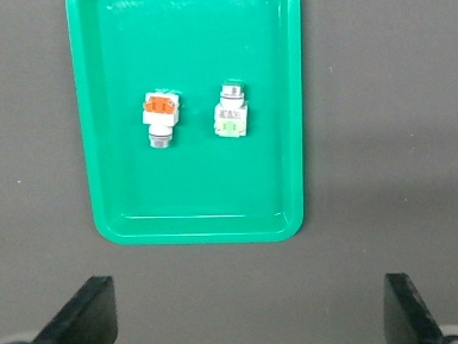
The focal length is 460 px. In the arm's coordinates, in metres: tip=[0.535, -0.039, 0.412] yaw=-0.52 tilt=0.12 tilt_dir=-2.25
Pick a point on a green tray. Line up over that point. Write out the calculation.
Green tray: pixel (183, 31)
Spot straight below the gripper: (278, 113)
Error right in the picture ≈ -0.111 m
Error up in the picture ≈ 0.102 m
Picture right, in the arm's axes = (cos(yaw), sin(yaw)) = (cos(-0.52), sin(-0.52)) = (0.868, -0.497)
Picture up, in the arm's axes = (-sin(yaw), cos(yaw)) = (0.497, 0.868)
Move = error right · picture right + error up · picture up = -0.111 · (0.868, -0.497) + 0.102 · (0.497, 0.868) = (-0.046, 0.144) m
Goal = tip + move = (0.535, -0.039) + (-0.046, 0.144) = (0.489, 0.105) m
Distance to move = √((-0.046)² + 0.144²) = 0.151 m
Lined up before the move (within 0.02 m)? 0.151 ≥ 0.02, so no
